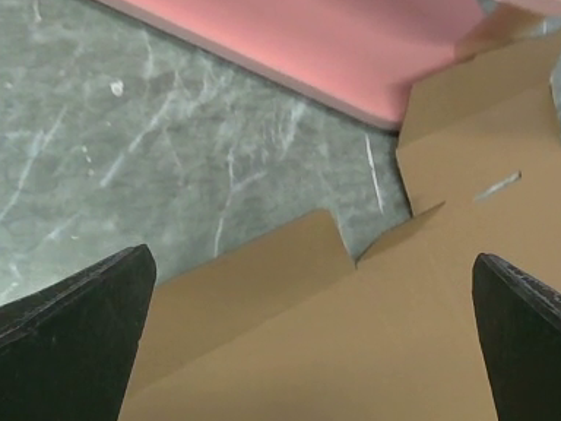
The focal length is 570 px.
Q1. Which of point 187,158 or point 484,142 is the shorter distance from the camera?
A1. Point 187,158.

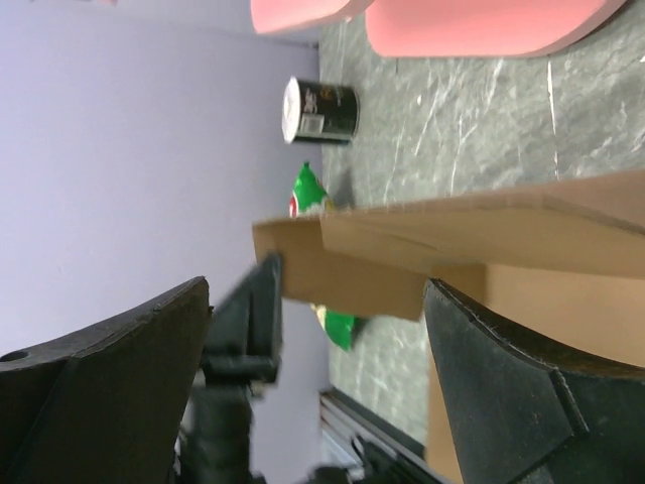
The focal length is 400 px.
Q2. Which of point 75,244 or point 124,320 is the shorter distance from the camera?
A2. Point 124,320.

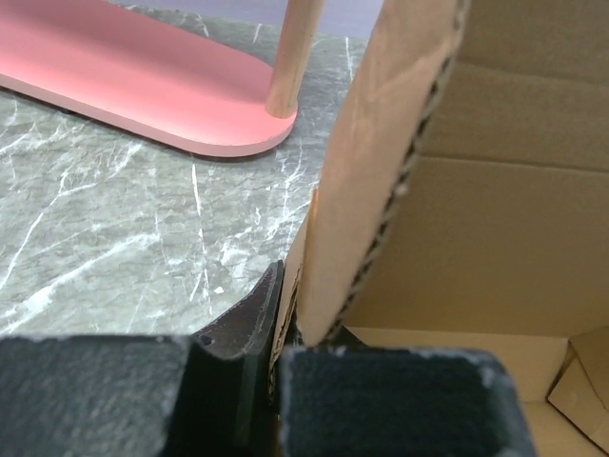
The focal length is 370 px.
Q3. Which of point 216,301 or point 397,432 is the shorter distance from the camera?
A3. Point 397,432.

